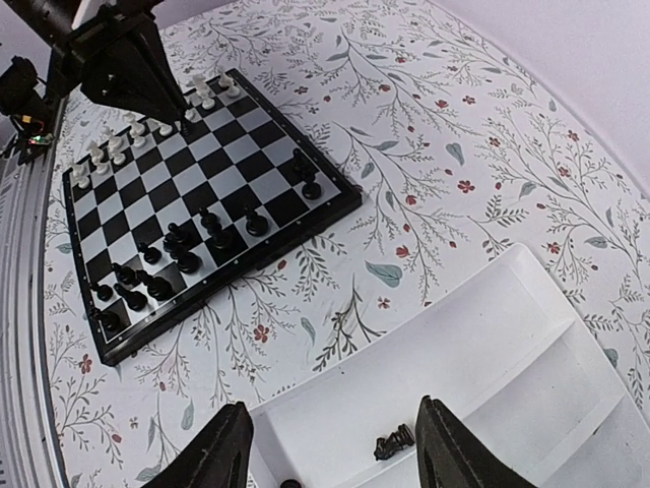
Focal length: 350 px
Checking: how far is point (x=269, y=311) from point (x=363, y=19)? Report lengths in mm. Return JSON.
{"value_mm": 496}
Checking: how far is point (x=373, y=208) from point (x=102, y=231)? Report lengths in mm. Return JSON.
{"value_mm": 282}
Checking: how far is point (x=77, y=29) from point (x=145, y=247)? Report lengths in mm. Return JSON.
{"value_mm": 191}
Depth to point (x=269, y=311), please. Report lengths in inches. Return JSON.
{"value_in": 11.0}
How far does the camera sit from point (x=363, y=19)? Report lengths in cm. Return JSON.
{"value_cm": 50.0}
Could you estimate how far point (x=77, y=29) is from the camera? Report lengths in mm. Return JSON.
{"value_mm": 159}
